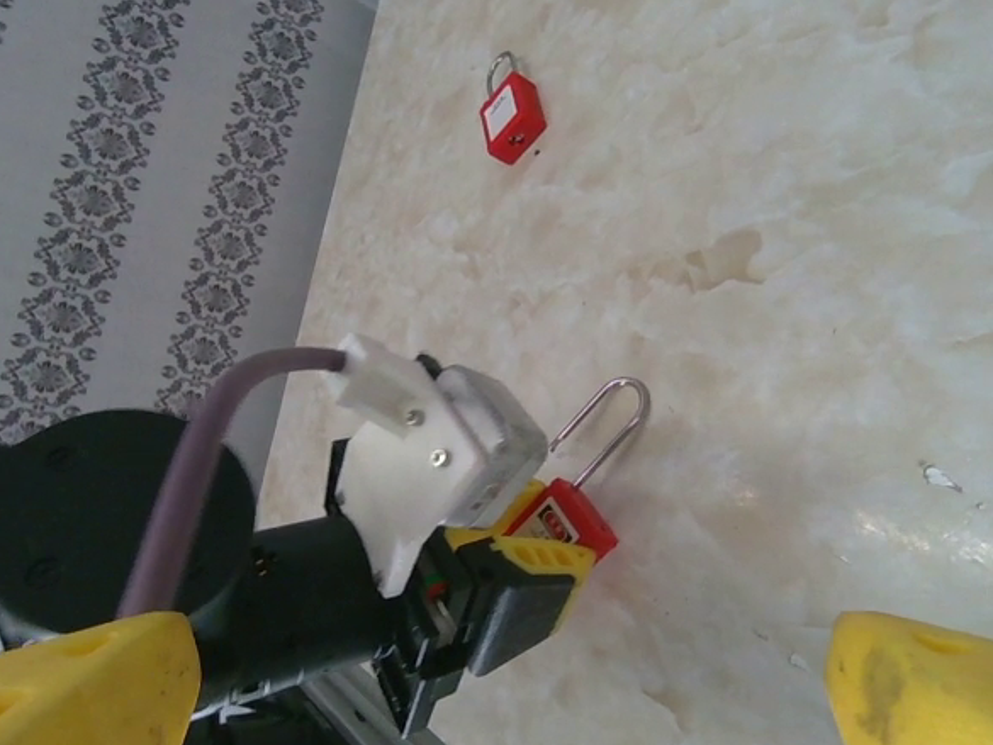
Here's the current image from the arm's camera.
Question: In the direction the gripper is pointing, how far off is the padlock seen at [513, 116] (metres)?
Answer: approx. 0.394 meters

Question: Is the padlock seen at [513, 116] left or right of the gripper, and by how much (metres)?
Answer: 0.005 meters right

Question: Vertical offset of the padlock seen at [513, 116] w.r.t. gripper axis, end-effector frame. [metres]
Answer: 0.047 meters up

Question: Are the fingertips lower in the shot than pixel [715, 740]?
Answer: no

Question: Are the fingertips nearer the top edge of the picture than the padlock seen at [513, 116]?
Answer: no

